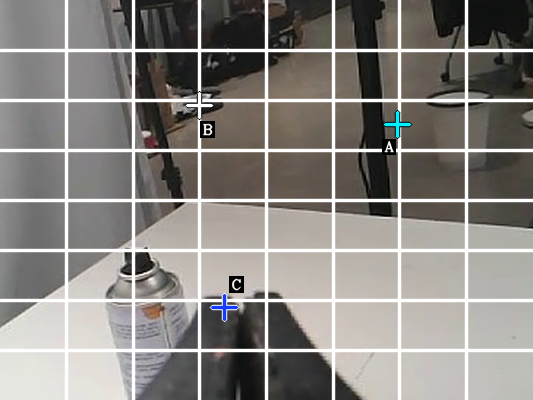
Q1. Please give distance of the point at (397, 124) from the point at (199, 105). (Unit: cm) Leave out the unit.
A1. 143

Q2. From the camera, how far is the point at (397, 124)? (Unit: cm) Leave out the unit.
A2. 408

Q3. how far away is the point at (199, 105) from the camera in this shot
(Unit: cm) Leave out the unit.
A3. 486

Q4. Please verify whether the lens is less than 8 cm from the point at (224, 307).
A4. no

